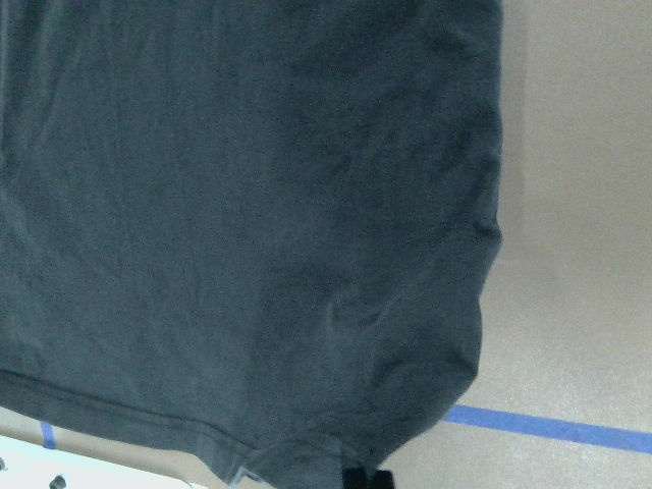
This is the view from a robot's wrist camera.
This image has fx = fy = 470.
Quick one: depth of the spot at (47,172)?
27.7cm
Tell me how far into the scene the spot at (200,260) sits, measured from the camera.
25.8cm
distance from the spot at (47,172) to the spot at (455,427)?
26.8cm
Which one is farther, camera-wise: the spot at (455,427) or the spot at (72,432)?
The spot at (72,432)
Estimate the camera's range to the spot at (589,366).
21.0cm
